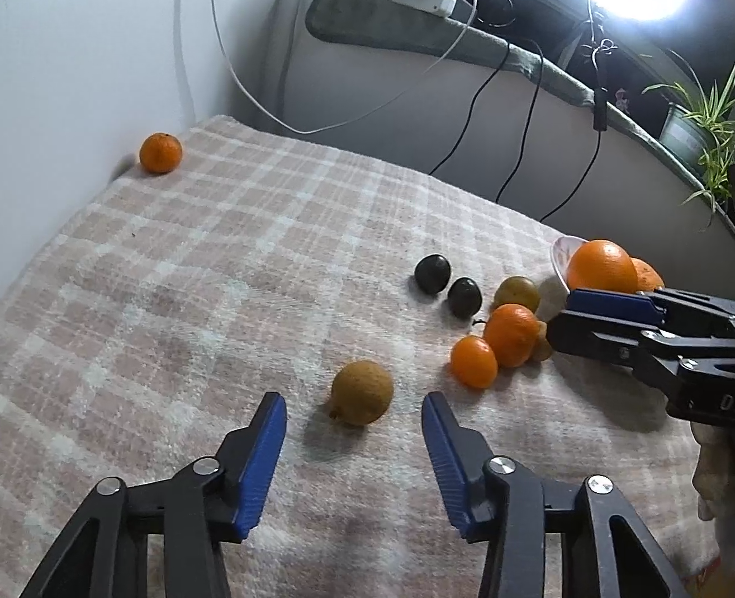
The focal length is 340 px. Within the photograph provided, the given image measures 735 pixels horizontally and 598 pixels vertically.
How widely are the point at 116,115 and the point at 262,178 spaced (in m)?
0.144

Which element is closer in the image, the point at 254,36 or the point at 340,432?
the point at 340,432

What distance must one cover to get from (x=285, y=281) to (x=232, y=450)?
12.6 centimetres

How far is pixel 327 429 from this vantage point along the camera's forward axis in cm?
14.0

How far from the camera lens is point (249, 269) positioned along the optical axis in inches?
7.59

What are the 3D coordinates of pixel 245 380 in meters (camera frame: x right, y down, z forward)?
(-0.055, 0.036, 0.145)

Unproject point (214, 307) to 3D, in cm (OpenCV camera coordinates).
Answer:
(-7.9, 0.4, 16.7)

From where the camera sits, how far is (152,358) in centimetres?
13.6

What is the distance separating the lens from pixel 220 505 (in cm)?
6.3

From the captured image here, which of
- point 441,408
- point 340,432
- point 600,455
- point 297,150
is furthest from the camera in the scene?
point 297,150

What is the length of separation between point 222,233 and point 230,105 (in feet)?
0.938

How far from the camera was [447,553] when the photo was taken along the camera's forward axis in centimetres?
11.2

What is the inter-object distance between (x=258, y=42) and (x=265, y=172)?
0.874 feet

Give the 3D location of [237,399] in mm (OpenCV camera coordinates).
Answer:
(-56, 44, 138)

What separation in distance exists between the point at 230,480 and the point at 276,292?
5.04 inches

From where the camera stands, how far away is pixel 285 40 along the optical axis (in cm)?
38.8

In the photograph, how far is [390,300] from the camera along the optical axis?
21.0cm

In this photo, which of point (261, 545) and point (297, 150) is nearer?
point (261, 545)

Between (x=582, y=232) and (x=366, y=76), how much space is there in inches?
16.99

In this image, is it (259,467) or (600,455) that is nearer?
(259,467)

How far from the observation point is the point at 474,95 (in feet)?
1.333

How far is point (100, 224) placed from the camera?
18.3 centimetres

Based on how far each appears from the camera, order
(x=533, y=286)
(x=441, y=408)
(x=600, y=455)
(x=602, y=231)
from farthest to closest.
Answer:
1. (x=602, y=231)
2. (x=533, y=286)
3. (x=600, y=455)
4. (x=441, y=408)
